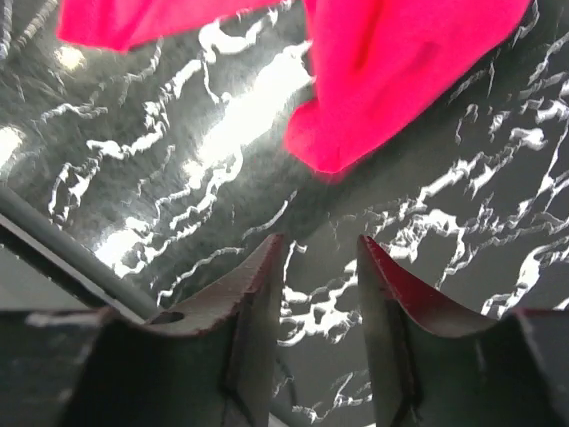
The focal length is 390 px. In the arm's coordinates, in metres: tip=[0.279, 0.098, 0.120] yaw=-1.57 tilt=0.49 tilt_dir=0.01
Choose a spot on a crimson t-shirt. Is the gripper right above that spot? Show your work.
Crimson t-shirt: pixel (399, 36)
Spot straight below the gripper: (321, 172)
Error right in the picture ≈ 0.039 m
Error up in the picture ≈ 0.073 m
Picture right, in the arm's axes = (cos(yaw), sin(yaw)) = (cos(-1.57), sin(-1.57)) = (0.001, -1.000)
Picture up, in the arm's axes = (-sin(yaw), cos(yaw)) = (1.000, 0.001)
Move = error right × picture right + error up × picture up = 0.039 × (0.001, -1.000) + 0.073 × (1.000, 0.001) = (0.073, -0.039) m
Goal = tip + move = (0.279, 0.098) + (0.073, -0.039) = (0.352, 0.059) m
Length of the move = √(0.073² + (-0.039)²) = 0.083 m
Lined up (within 0.02 m)? 0.083 ≥ 0.02, so no
